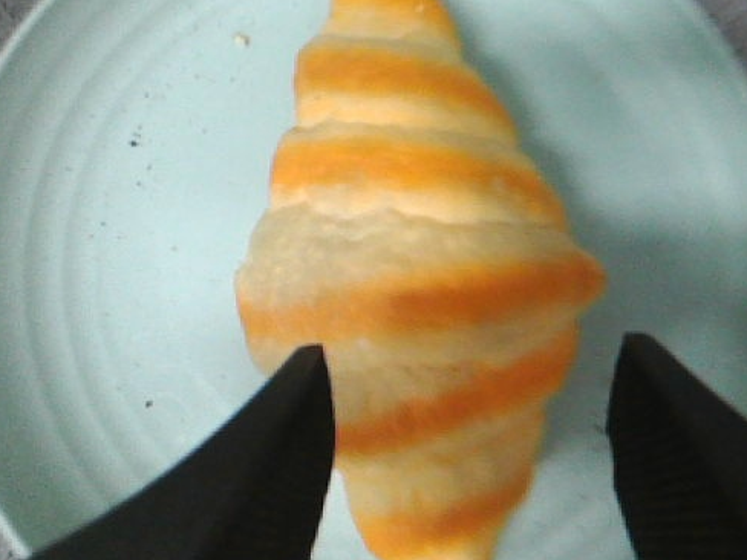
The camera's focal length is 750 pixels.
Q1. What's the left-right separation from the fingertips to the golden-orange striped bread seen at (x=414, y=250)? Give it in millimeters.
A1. Left 14 millimeters.

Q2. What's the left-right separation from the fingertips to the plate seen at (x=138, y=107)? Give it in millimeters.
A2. Left 93 millimeters.

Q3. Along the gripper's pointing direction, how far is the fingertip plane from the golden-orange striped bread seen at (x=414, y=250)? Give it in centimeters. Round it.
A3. Roughly 5 centimeters.

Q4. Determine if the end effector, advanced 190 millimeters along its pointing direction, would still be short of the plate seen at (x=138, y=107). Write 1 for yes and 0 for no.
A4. 0

